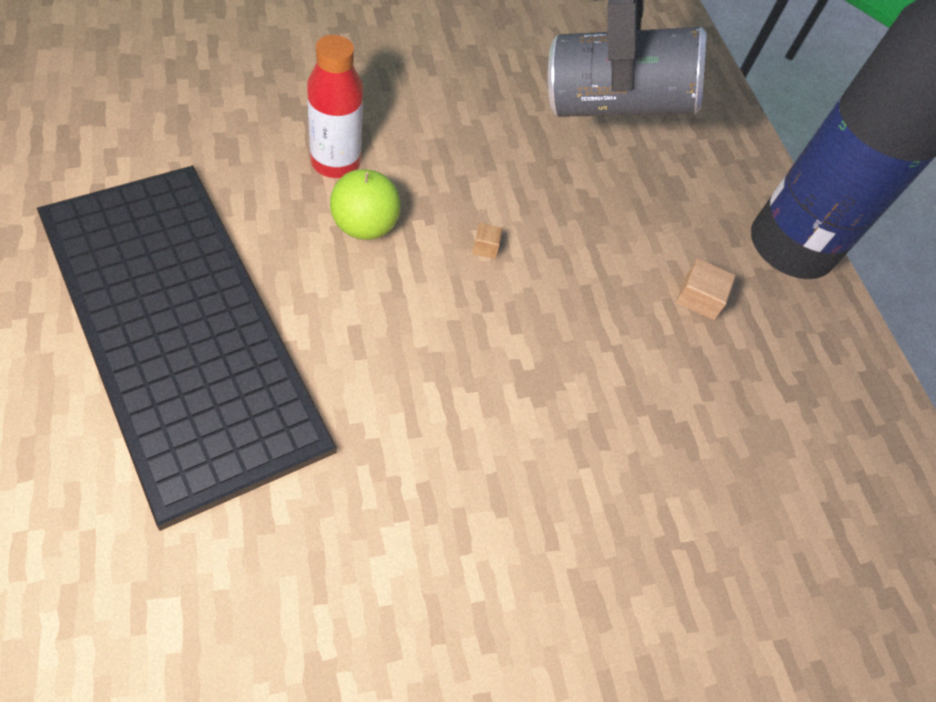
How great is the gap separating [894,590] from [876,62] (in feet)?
1.301

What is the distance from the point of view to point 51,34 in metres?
0.741

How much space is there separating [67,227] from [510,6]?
1.788ft

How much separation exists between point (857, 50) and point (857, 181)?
2.261 metres

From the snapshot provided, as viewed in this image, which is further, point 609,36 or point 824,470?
point 824,470

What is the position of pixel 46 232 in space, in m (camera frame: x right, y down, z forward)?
(-0.340, -0.095, 0.608)

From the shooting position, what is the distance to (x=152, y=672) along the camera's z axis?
468 millimetres

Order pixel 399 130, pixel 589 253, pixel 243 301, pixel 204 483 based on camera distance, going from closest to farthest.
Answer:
pixel 204 483 < pixel 243 301 < pixel 589 253 < pixel 399 130

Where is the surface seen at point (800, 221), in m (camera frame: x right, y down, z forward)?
(0.296, -0.115, 0.671)

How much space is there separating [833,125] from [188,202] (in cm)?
53.7

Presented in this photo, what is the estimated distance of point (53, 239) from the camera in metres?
0.604

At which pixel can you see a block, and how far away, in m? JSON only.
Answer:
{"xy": [706, 289], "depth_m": 0.658}

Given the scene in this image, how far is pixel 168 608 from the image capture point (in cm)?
48.8

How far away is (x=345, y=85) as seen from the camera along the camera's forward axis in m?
0.619

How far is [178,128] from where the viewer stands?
702 millimetres

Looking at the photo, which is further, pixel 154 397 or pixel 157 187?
pixel 157 187

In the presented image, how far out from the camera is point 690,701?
1.657 ft

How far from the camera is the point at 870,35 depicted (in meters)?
2.533
